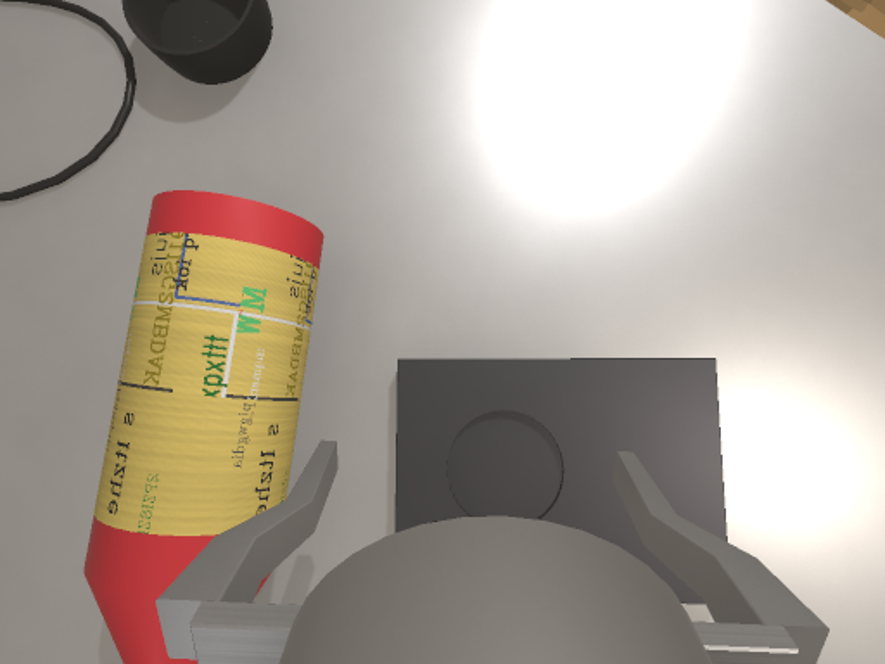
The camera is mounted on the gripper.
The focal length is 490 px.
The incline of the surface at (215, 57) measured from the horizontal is 88 deg.
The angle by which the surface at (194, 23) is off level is 0 deg.
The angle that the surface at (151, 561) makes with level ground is 9 deg.
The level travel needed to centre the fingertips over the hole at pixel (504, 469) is 0.6 in.
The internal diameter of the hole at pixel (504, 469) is 1.8 in.
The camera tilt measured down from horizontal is 82 deg.
